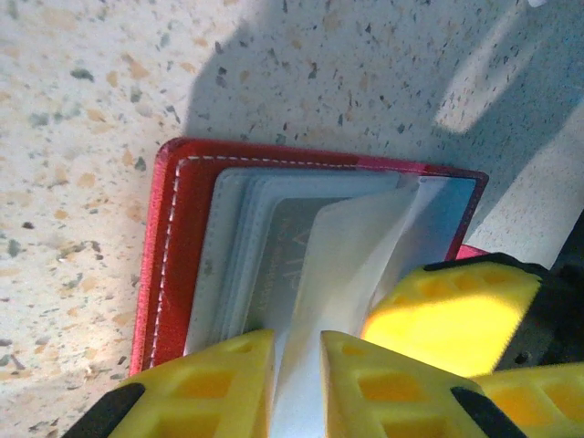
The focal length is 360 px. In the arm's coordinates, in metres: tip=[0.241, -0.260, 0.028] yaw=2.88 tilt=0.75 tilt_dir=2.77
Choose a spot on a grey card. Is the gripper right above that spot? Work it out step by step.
Grey card: at (278, 251)
Spot straight below the gripper: (280, 334)
Gap right in the image: about 0.001 m
Gap up in the image: about 0.028 m
Image right, in the arm's axes = (cos(yaw), sin(yaw)) = (cos(2.88), sin(2.88)) = (-0.966, 0.259)
Image up, in the arm's axes = (-sin(yaw), cos(yaw)) = (-0.259, -0.966)
Move = gap right * image right + gap up * image up = 0.001 * (-0.966, 0.259) + 0.028 * (-0.259, -0.966) = (-0.008, -0.027) m
New position = tip + move = (0.241, -0.260) + (-0.008, -0.027) = (0.233, -0.287) m
Length of the move = sqrt((-0.008)^2 + (-0.027)^2) = 0.028 m
Lined up (within 0.02 m)? 0.028 >= 0.02, so no
